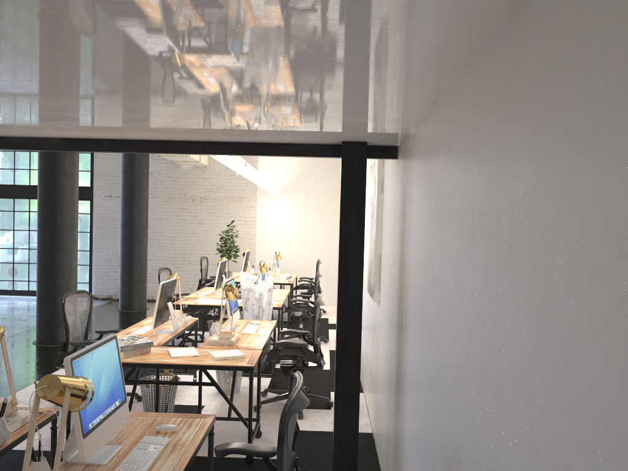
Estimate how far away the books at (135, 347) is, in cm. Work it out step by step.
Opposite edges: (118, 345), (153, 345)
Physical span ~ 26.4 cm
Span in the image = 153 - 118 = 35 px
Focal length ~ 540 px
Distance = focal length * physical span / span in the image = 540 * 26.4 / 35 = 407.3 cm
